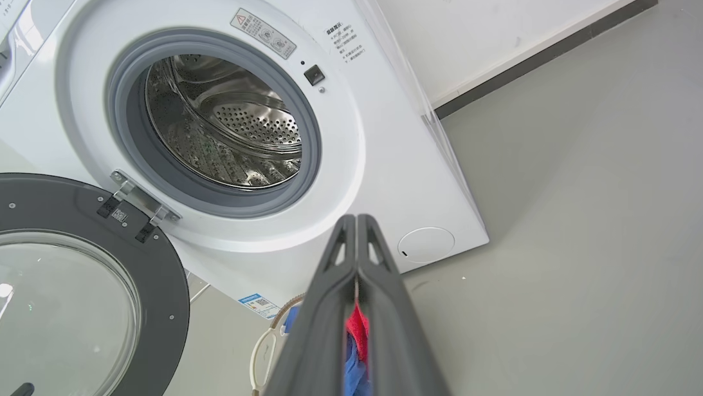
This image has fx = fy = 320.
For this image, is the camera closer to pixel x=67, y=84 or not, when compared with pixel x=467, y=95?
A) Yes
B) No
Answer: A) Yes
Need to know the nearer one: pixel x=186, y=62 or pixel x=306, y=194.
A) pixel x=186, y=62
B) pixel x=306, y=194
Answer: B) pixel x=306, y=194
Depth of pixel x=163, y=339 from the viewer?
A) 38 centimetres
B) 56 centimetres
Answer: B) 56 centimetres
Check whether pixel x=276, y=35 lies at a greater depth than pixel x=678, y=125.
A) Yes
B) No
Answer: B) No
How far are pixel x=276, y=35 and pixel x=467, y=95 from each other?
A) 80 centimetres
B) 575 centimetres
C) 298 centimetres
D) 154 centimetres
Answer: A) 80 centimetres
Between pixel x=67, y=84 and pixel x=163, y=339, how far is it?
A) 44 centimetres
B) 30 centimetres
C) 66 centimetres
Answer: A) 44 centimetres
